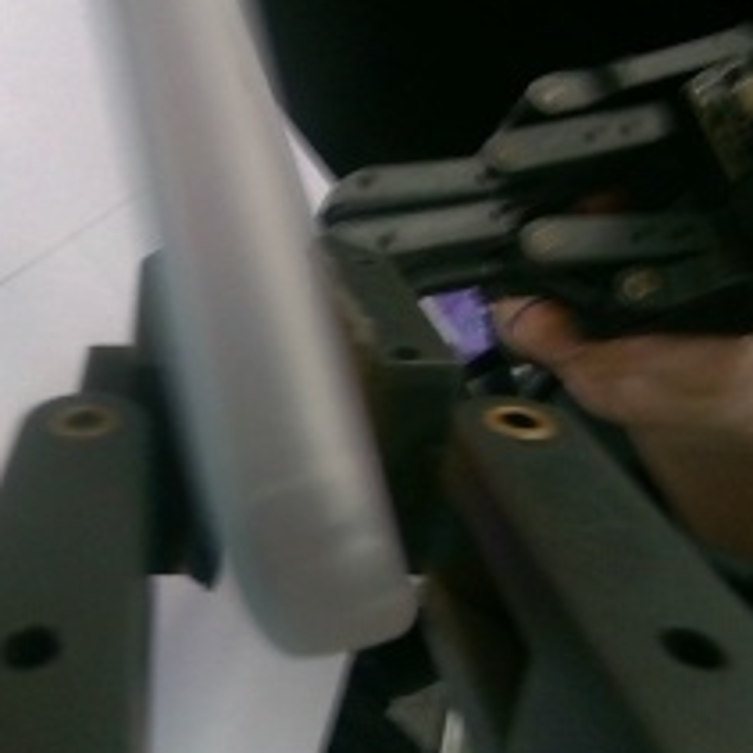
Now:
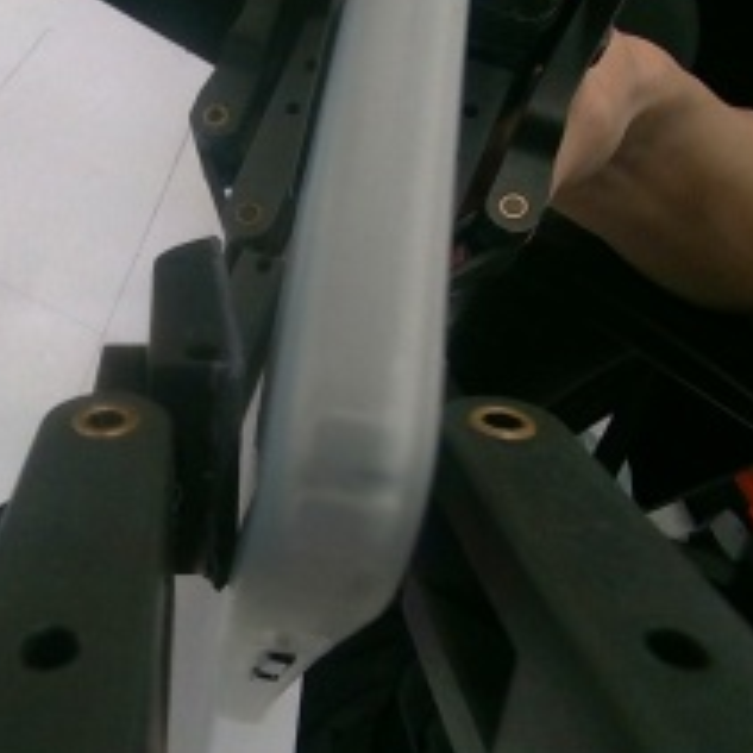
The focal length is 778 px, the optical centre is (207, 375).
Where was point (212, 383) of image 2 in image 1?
moved
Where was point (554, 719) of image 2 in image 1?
on the gripper
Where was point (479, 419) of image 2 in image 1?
on the gripper
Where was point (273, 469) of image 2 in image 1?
moved
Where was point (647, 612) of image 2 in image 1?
on the gripper
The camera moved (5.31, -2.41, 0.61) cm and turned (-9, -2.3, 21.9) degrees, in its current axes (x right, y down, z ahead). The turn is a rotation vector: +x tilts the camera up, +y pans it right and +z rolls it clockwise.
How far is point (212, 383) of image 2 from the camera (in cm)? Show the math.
Match in image 1: it moved, so can't triangulate
Depth ≈ 8.6 cm
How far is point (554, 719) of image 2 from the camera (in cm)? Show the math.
Match in image 1: it moves with the camera, so can't triangulate
Depth ≈ 5.6 cm
